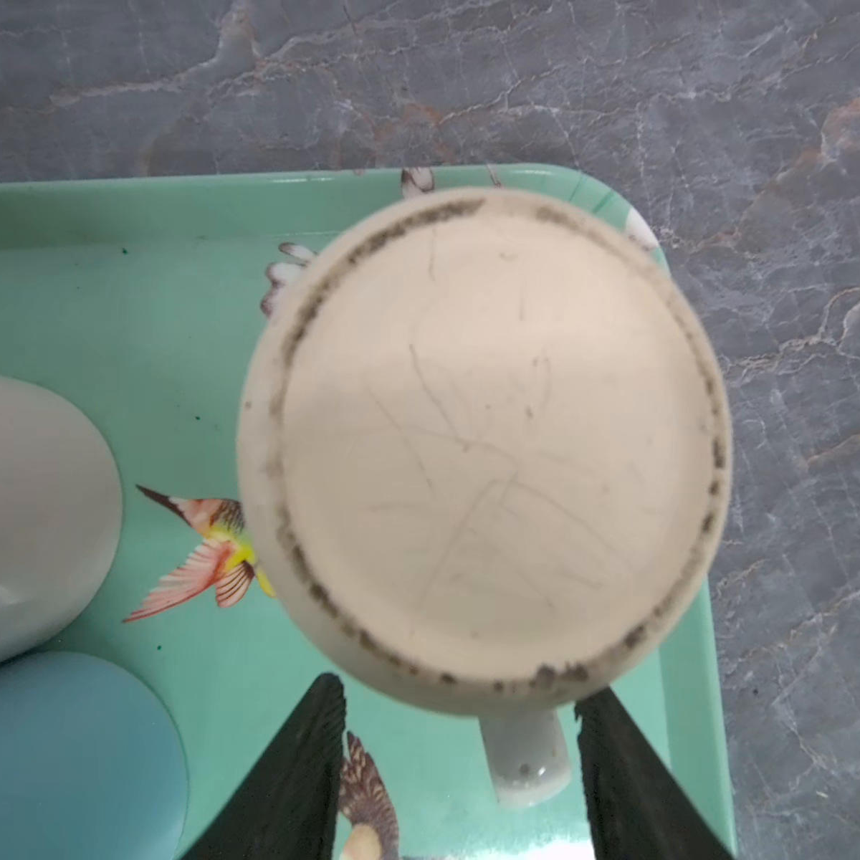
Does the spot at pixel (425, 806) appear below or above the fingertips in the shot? Below
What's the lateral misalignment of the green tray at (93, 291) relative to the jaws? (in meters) Left 0.120 m
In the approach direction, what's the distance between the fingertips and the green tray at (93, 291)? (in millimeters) ~99 mm
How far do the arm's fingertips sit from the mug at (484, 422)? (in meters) ~0.058 m
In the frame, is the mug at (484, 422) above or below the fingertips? Above
